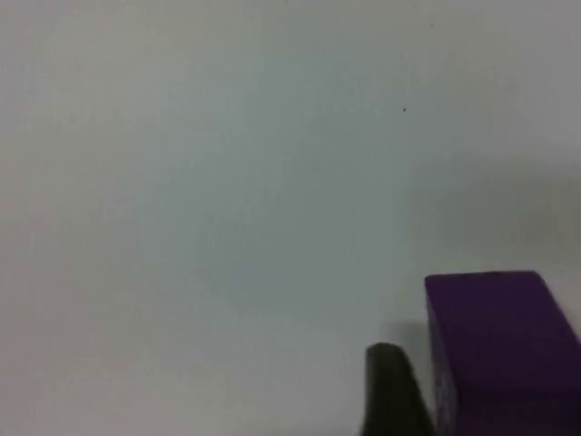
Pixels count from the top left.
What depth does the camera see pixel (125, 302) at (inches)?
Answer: 5.8 inches
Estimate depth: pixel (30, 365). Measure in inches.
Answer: 5.8 inches
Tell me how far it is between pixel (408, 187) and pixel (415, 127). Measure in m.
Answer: 0.018 meters
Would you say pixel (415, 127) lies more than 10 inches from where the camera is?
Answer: No
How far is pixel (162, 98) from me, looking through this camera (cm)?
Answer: 16.1 centimeters
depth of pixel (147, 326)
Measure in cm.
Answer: 14.7 centimeters
